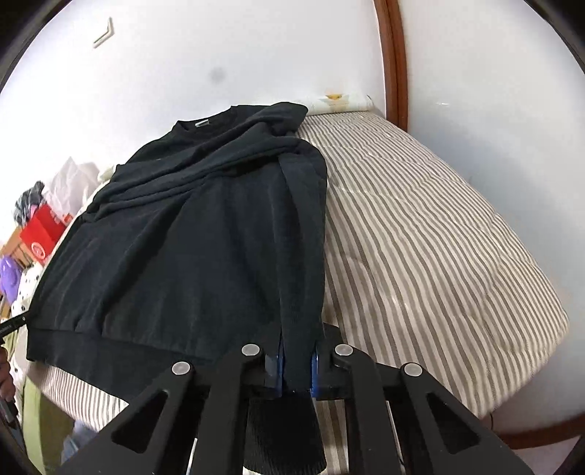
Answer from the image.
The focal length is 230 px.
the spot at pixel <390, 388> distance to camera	6.1 centimetres.
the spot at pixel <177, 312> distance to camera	15.4 centimetres.
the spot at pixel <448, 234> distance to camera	19.1 centimetres.
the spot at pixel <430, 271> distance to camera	16.6 centimetres.
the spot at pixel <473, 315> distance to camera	13.1 centimetres.
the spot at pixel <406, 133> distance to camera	38.9 centimetres.
